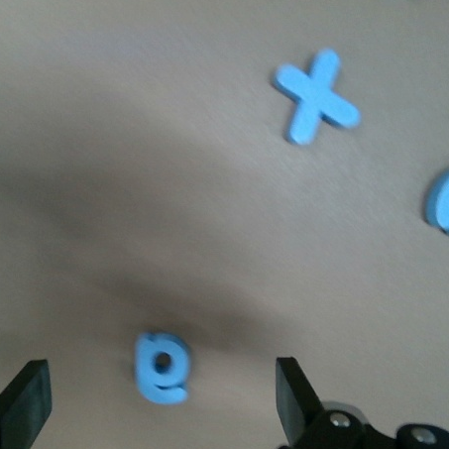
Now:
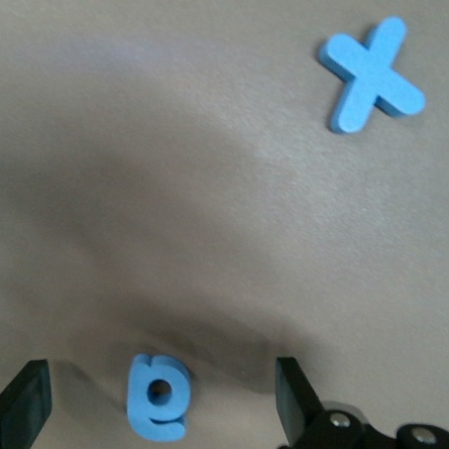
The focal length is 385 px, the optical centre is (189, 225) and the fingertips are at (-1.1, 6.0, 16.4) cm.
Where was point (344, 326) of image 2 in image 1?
[313, 302]
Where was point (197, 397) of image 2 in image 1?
[195, 367]
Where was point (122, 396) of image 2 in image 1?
[131, 368]
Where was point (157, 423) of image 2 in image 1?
[161, 388]
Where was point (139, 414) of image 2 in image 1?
[145, 381]
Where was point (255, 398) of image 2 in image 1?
[245, 367]
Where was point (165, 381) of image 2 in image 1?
[167, 354]
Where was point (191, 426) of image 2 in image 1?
[191, 390]
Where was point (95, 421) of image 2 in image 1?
[109, 389]
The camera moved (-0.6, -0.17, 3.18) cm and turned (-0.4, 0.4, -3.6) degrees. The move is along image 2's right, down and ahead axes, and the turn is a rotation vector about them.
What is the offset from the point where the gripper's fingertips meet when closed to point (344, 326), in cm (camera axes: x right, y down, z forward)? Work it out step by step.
Match in image 1: (313, 302)
Lens distortion: small
With the camera's turn undone = (313, 302) rotated by (0.4, -0.4, 3.6) degrees = (305, 307)
Disparity in x = 305 - 344 = -39 px
Pixels from centre = 305 - 189 = 116 px
Depth = (focal length · move right - pixels from centre · move ahead) / disparity = (385 · (-0.6) - 116 · 3.18) / (-39) = (-231 - 368.88) / (-39) = -599.88 / (-39) = 15.4 cm
Right of the camera = (x - centre x) · depth / focal length = (344 - 189) · 15.4 / 385 = 6.2 cm
Down from the camera = (y - centre y) · depth / focal length = (326 - 225) · 15.4 / 385 = 4.0 cm
Offset = (right, down, depth) - fingertips = (6.2, 4.0, 15.4) - (-1.1, 6.0, 16.4) = (7.3, -2.0, -1.0) cm
Between the fingers? no
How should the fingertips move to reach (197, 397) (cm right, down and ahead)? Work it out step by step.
Match in image 1: (195, 367)
Lens distortion: small
With the camera's turn undone = (195, 367) rotated by (0.4, -0.4, 3.6) degrees = (183, 364)
Disparity in y = 364 - 397 = -33 px
Pixels from centre = 364 - 225 = 139 px
Depth = (focal length · move down - pixels from centre · move ahead) / disparity = (385 · (-0.17) - 139 · 3.18) / (-33) = (-65.45 - 442.02) / (-33) = -507.47 / (-33) = 15.4 cm
Right of the camera = (x - centre x) · depth / focal length = (197 - 189) · 15.4 / 385 = 0.3 cm
Down from the camera = (y - centre y) · depth / focal length = (397 - 225) · 15.4 / 385 = 6.9 cm
Offset = (right, down, depth) - fingertips = (0.3, 6.9, 15.4) - (-1.1, 6.0, 16.4) = (1.4, 0.9, -1.0) cm
Between the fingers? yes
